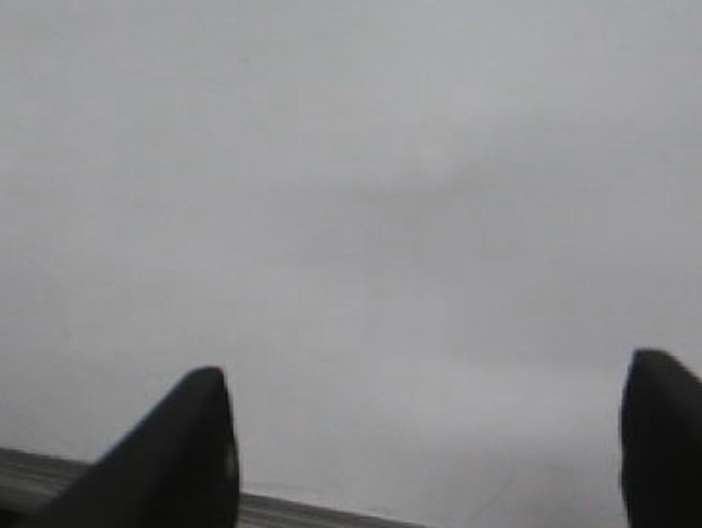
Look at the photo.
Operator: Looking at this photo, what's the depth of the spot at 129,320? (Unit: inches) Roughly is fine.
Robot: Somewhere near 11 inches.
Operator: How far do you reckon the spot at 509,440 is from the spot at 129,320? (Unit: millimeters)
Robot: Approximately 110 millimeters.
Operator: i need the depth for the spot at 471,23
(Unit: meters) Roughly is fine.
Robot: Approximately 0.19 meters.
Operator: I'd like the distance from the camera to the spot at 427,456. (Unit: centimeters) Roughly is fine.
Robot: Somewhere near 24 centimeters.
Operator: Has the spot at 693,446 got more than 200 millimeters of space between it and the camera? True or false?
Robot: false
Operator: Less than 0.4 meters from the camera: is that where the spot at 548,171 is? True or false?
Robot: true
